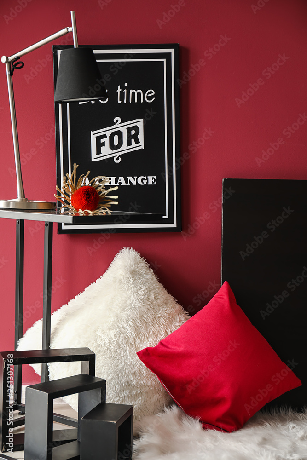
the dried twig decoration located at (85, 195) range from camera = 5.0 ft
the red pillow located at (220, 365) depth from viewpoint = 5.3 ft
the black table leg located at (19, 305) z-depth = 5.7 ft
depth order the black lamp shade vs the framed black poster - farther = The framed black poster
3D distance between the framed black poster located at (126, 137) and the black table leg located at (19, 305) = 2.2 ft
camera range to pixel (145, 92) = 6.1 ft
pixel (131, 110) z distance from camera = 6.1 ft
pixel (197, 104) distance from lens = 6.2 ft
